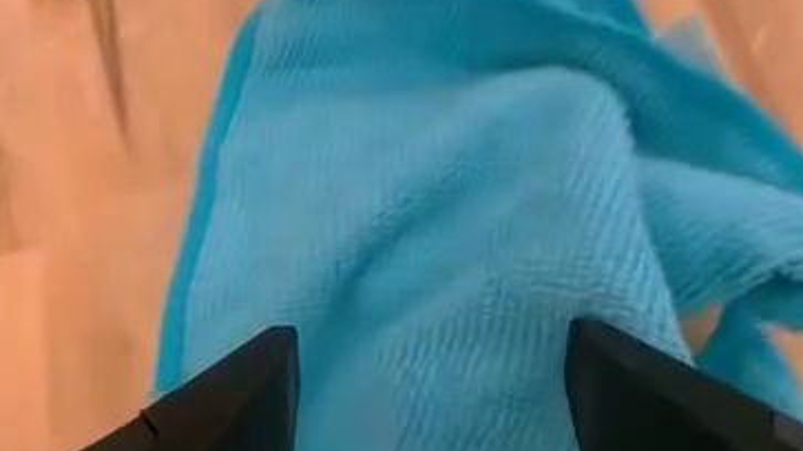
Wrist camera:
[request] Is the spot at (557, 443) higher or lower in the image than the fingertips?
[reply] Lower.
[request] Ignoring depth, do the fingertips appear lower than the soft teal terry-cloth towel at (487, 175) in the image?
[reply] Yes.
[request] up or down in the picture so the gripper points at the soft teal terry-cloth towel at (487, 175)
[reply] Up.
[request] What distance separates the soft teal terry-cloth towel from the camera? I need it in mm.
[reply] 122 millimetres.
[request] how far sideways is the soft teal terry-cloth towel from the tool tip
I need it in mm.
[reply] 8 millimetres right.
